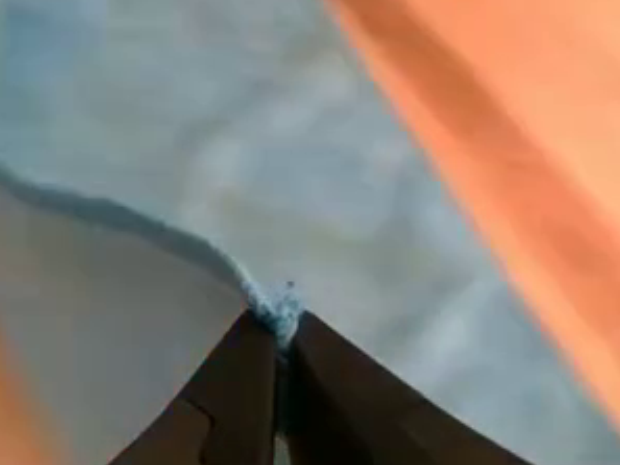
In the actual world, the surface at (328,449) is how far from the surface at (451,315)? Report lengths in mm.
I get 202 millimeters.
In the actual world, the surface at (554,336) is how far from the surface at (489,301)? Report lengths in mm.
I get 26 millimeters.
In the actual world, the surface at (347,365) is how far from the surface at (186,55)? Report lengths in mm.
I get 284 millimeters.
